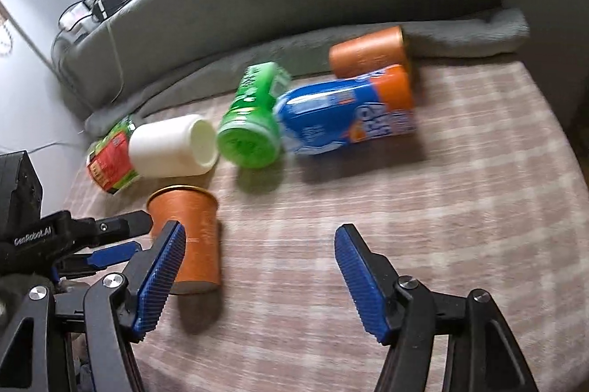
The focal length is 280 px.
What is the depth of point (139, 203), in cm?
35.0
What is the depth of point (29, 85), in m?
0.46
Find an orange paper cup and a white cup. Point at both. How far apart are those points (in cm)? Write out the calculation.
Orange paper cup: pixel (368, 53), depth ≈ 24.6 cm
White cup: pixel (173, 147), depth ≈ 28.5 cm
Difference in the image plane ≈ 22.3 cm
Depth difference = 28.5 - 24.6 = 3.9 cm
Distance = sqrt(difference in the image plane^2 + depth difference^2) = sqrt(22.3^2 + 3.9^2) = 22.6 cm
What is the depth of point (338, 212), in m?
0.22
